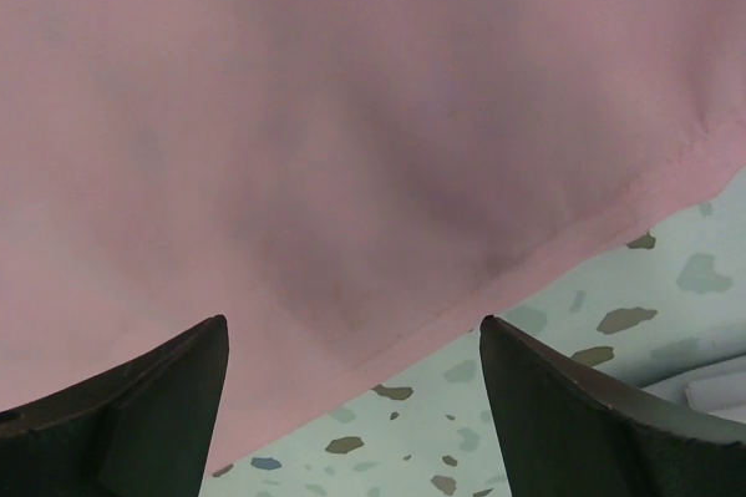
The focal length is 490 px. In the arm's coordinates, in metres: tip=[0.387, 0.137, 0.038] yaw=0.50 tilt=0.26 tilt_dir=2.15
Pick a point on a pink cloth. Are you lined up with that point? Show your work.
Pink cloth: pixel (349, 157)
Spot straight below the gripper: (355, 269)
Error right in the image ≈ -0.002 m
Error up in the image ≈ 0.043 m
Image right, in the arm's axes = (cos(yaw), sin(yaw)) = (cos(0.50), sin(0.50)) = (0.878, 0.479)
Image up, in the arm's axes = (-sin(yaw), cos(yaw)) = (-0.479, 0.878)
Move = error right * image right + error up * image up = -0.002 * (0.878, 0.479) + 0.043 * (-0.479, 0.878) = (-0.022, 0.037) m
New position = tip + move = (0.387, 0.137) + (-0.022, 0.037) = (0.365, 0.174) m
Length of the move = sqrt((-0.022)^2 + 0.037^2) = 0.043 m
Lined up (within 0.02 m)? 0.043 >= 0.02, so no
